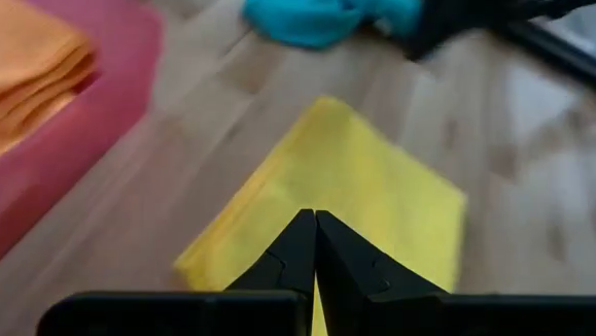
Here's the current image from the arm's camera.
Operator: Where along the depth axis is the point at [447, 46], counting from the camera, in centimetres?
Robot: About 45.4 cm from the camera.
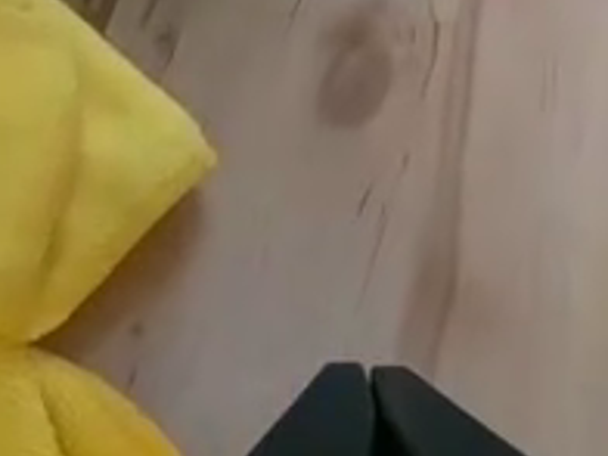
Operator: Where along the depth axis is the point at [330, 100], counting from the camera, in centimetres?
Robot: About 25.8 cm from the camera.
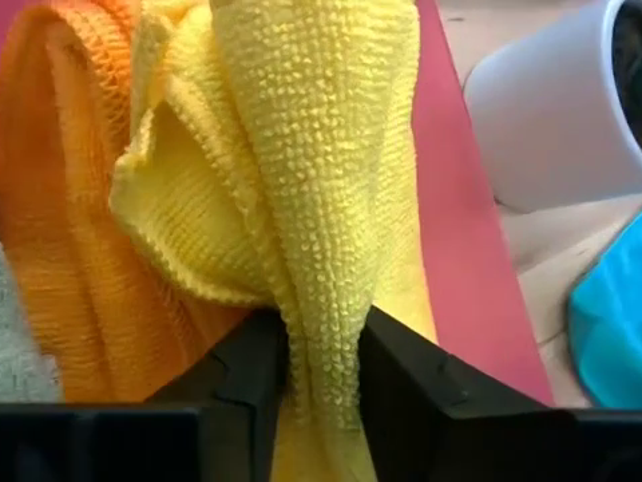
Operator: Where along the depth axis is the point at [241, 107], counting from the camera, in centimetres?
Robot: About 7.5 cm from the camera.
